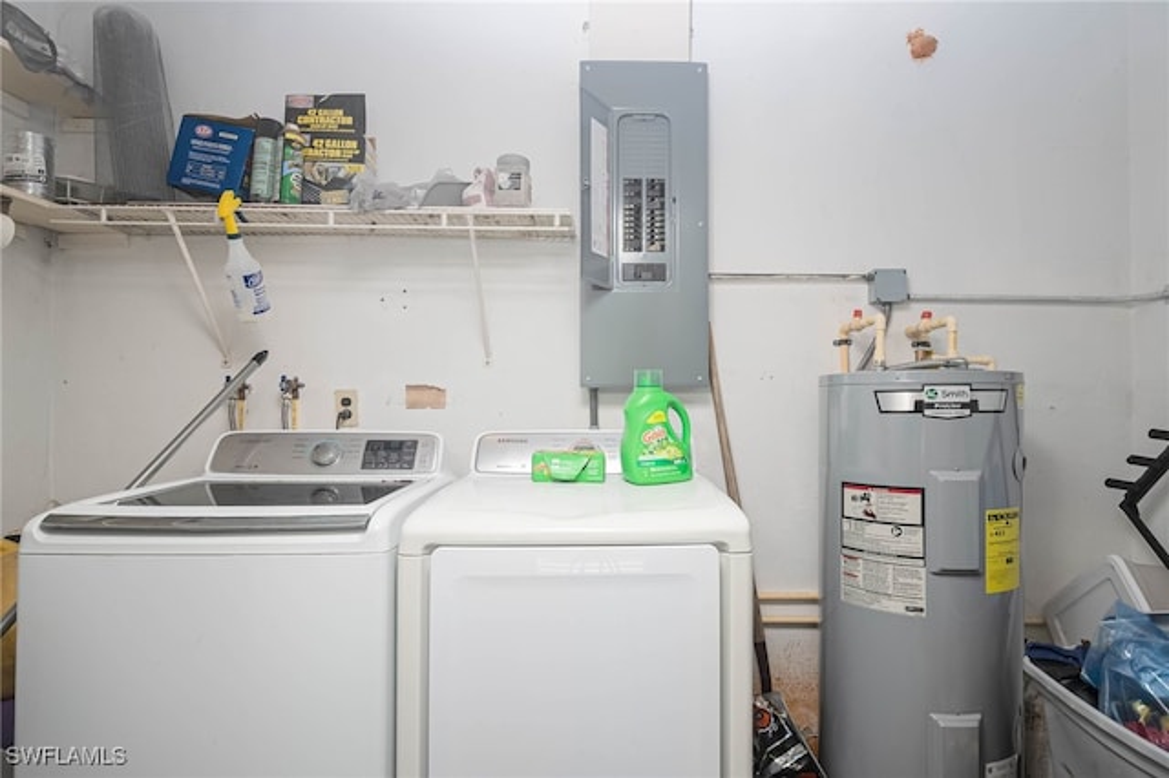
### So how long's the green detergent bottle located at (654,435)?
0.8 ft.

### 0.6 ft of clearance, enough for the green detergent bottle located at (654,435)? (Y/N)
Y.

### is the blue storage box located at (210,156) thinner than 2 ft across
(Y/N)
Y.

### Looking at the cardboard box located at (331,143), how wide is it?
0.5 ft.

### Which is at less depth: the cardboard box located at (331,143) or the green detergent bottle located at (654,435)?
The green detergent bottle.

### how long the cardboard box located at (331,143) is?
0.9 ft.

### What is the longest measurement of the spray bottle located at (242,265)?
1.0 ft.

